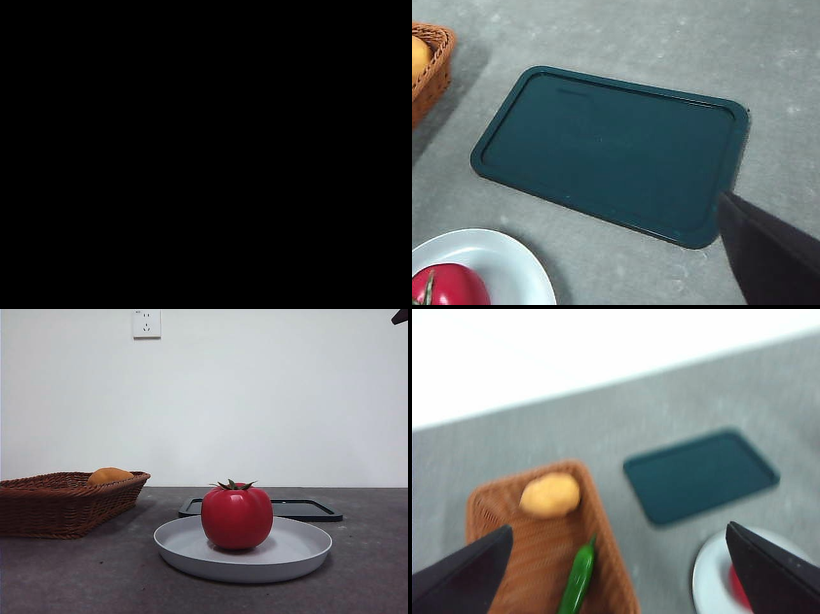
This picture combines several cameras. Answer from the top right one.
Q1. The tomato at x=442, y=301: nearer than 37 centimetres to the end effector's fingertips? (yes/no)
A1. yes

